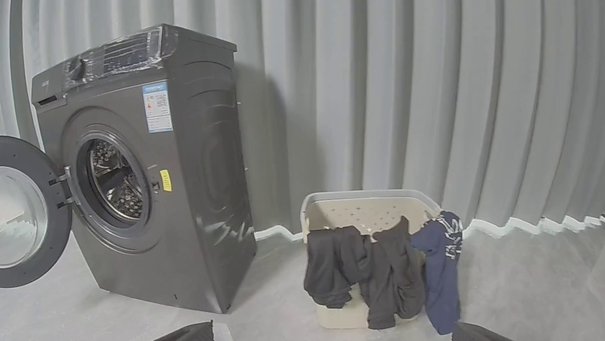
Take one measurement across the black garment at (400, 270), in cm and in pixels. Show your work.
Real span ~ 11.7 cm
Edge pixels: (370, 276), (420, 267)
Apparent span = sqrt((420 - 370)**2 + (276 - 267)**2) = 51 px
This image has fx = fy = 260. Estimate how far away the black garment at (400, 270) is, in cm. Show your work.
Distance from the camera = focal length * real span / apparent span = 260 * 11.7 / 51 = 59.6 cm
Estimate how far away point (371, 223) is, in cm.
84.5
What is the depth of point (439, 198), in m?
1.13
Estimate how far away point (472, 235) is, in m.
1.17
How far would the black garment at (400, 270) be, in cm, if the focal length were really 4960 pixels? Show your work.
Distance from the camera = focal length * real span / apparent span = 4960 * 11.7 / 51 = 1137.9 cm
